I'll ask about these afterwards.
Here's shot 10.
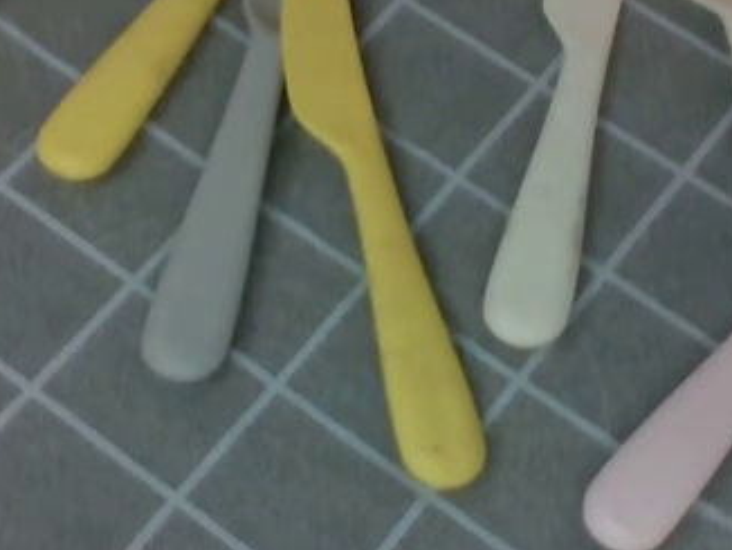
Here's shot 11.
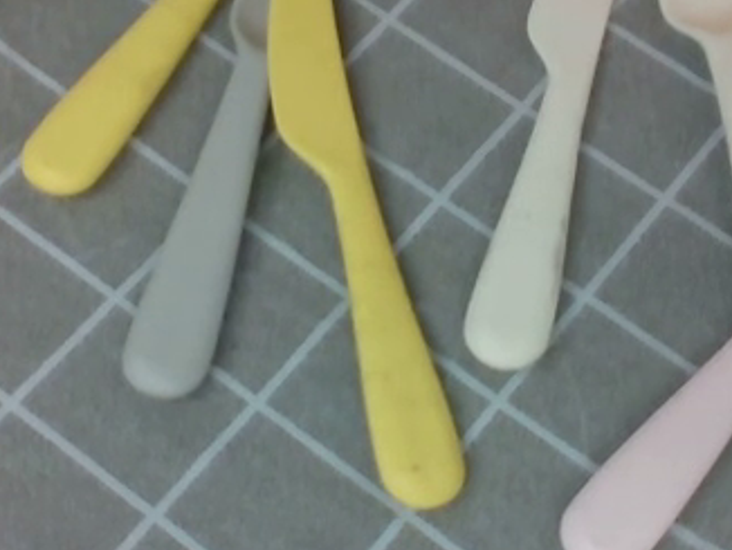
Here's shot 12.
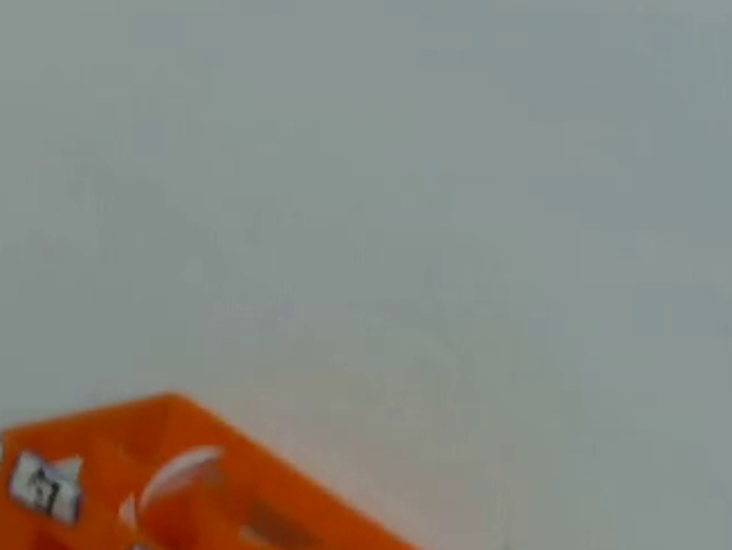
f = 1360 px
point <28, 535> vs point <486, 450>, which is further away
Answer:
point <486, 450>
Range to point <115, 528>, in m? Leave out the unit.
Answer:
0.562
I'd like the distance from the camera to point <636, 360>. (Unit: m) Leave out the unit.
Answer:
0.651
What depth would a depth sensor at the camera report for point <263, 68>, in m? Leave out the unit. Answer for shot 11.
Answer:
0.379
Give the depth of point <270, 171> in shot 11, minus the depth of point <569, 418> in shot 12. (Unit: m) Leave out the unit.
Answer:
-0.294
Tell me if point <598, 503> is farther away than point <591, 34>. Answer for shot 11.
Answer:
No.
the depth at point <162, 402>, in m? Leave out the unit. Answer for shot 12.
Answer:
0.710
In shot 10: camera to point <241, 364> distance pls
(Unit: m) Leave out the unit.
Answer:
0.343
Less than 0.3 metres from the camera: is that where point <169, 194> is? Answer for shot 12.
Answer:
No.
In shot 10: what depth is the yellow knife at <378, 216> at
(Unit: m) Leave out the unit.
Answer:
0.353
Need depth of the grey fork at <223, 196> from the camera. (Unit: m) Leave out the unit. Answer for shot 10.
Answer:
0.357
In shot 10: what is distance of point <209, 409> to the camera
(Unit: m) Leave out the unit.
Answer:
0.337
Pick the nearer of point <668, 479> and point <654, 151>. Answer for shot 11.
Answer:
point <668, 479>
